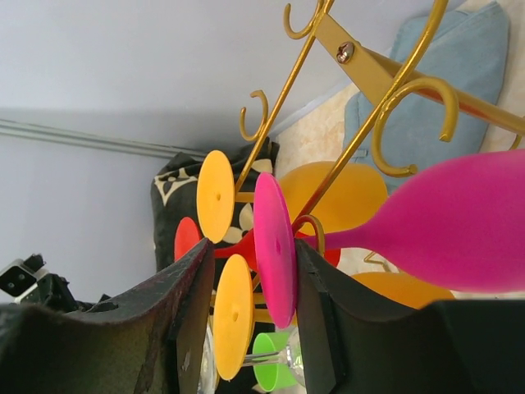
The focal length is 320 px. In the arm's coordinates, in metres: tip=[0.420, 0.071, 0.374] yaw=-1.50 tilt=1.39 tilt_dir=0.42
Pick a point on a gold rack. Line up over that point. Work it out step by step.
Gold rack: at (385, 81)
Going straight down, the gripper lands at: (272, 244)
Offset right in the image ≈ 0.061 m
Offset up in the image ≈ 0.057 m
Image right, in the arm's axes = (cos(yaw), sin(yaw)) = (cos(-1.50), sin(-1.50)) = (0.071, -0.997)
Image up, in the arm's axes = (-sin(yaw), cos(yaw)) = (0.997, 0.071)
Move = offset right × image right + offset up × image up = 0.061 × (0.071, -0.997) + 0.057 × (0.997, 0.071) = (0.061, -0.057) m
Target = tip + move = (0.420, 0.071) + (0.061, -0.057) = (0.481, 0.014) m
Distance to move = √(0.061² + (-0.057)²) = 0.083 m
Lined up already (within 0.02 m)? 0.083 ≥ 0.02, so no
